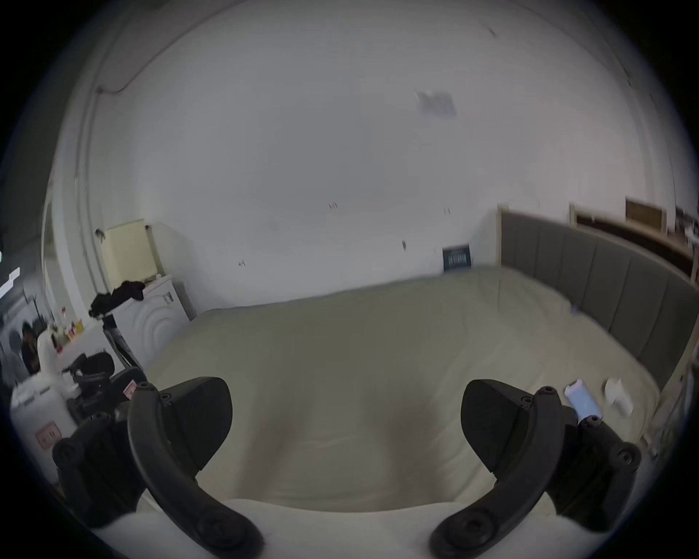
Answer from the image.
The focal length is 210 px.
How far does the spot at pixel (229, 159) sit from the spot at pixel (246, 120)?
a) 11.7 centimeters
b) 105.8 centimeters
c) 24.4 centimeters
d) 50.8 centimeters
c
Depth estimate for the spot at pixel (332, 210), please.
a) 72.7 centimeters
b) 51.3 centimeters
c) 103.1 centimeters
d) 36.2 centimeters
c
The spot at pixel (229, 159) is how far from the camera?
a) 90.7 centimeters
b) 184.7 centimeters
a
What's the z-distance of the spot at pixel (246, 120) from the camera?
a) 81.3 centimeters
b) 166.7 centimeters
a
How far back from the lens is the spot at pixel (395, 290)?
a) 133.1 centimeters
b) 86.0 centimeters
b
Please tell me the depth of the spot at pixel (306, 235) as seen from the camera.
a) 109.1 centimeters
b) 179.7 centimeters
a
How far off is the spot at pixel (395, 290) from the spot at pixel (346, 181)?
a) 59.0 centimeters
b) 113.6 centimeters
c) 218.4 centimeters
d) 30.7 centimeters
a
